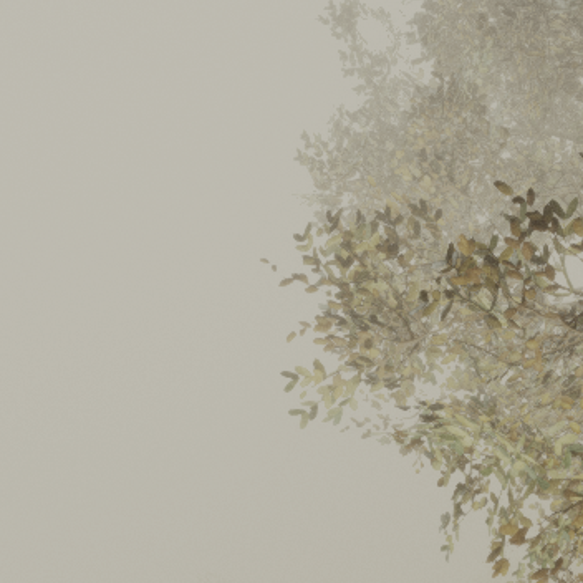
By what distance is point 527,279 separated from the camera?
3.33 m

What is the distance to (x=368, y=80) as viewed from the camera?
905cm

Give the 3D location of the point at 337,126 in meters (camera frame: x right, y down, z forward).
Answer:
(0.87, -2.90, 9.34)

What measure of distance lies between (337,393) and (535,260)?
70.9 inches

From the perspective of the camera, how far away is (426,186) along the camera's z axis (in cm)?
518

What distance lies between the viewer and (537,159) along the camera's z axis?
21.6 feet

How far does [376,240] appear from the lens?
4.39 m

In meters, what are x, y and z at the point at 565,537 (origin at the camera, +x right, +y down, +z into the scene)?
(2.00, 1.79, 3.58)

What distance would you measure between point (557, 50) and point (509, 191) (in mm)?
3770

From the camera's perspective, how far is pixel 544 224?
10.3 ft

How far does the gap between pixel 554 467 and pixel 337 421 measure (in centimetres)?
261

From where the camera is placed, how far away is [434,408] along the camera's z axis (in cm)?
392

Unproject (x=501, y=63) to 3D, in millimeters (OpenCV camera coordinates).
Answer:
(3337, -3592, 7978)

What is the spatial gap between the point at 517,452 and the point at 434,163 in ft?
11.3

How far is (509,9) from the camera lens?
17.2 ft

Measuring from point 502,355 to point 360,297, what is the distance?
1.23 meters

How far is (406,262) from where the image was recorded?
4.94m
